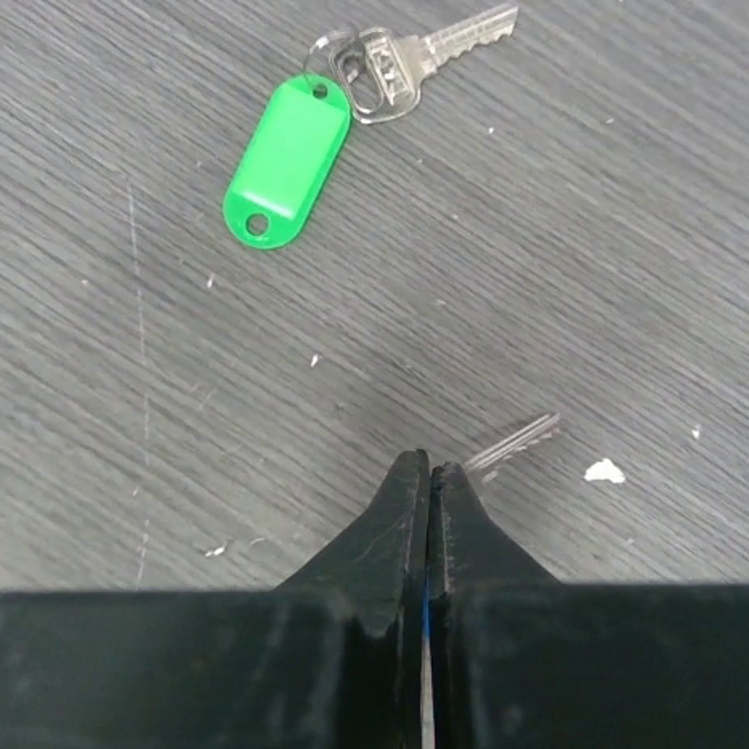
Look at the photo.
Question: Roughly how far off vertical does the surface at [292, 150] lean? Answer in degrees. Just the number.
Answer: 89

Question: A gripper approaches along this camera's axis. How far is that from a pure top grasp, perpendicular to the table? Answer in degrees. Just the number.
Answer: 5

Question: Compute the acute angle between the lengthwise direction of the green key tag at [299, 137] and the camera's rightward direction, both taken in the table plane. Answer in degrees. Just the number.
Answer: 66

